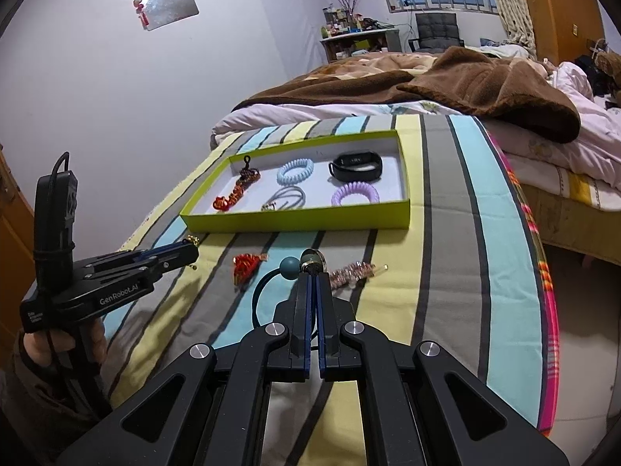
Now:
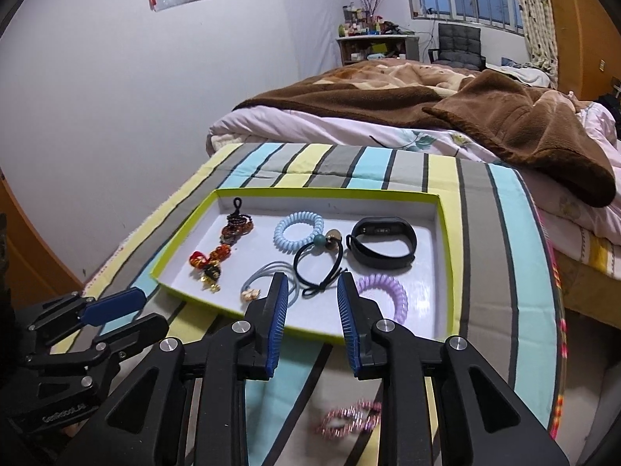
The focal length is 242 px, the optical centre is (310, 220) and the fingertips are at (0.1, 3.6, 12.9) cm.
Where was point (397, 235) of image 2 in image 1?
[368, 162]
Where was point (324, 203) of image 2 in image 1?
[313, 151]
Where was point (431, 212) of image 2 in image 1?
[395, 146]
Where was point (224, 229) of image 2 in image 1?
[238, 180]
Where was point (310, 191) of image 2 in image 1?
[302, 144]
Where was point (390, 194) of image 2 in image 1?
[361, 136]
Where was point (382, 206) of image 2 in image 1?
[356, 145]
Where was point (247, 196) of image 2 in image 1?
[254, 157]
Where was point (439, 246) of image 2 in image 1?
[401, 166]
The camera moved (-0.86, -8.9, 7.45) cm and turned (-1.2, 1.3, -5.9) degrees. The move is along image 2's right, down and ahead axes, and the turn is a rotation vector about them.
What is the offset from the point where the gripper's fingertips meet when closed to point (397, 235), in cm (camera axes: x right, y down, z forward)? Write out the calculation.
Match in image 1: (368, 162)
Lens distortion: small
Corrected for the turn = (368, 162) rotated by (1.2, -1.3, 5.9) degrees = (368, 163)
Disparity in y = 163 - 235 = -72 px
Pixels from centre = 163 - 220 = -57 px
Depth = (focal length · move down - pixels from centre · move ahead) / disparity = (242 · (-8.9) - (-57) · 7.45) / (-72) = (-2153.8 - (-424.65)) / (-72) = -1729.15 / (-72) = 24.0 cm
Right of the camera ≈ 8.9 cm
Down from the camera ≈ 1.6 cm
Offset = (right, down, depth) - fingertips = (8.9, 1.6, 24.0) - (0.1, 3.6, 12.9) = (8.8, -2.0, 11.1) cm
Between the fingers? no
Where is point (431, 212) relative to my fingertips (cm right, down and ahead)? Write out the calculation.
Match in image 1: (395, 146)
Lens distortion: too large to triangulate
Estimated depth ≈ 22.9 cm
Right of the camera ≈ 12.6 cm
Down from the camera ≈ -0.8 cm
Offset = (right, down, depth) - fingertips = (12.6, -0.8, 22.9) - (0.1, 3.6, 12.9) = (12.5, -4.4, 10.0) cm
Between the fingers? no
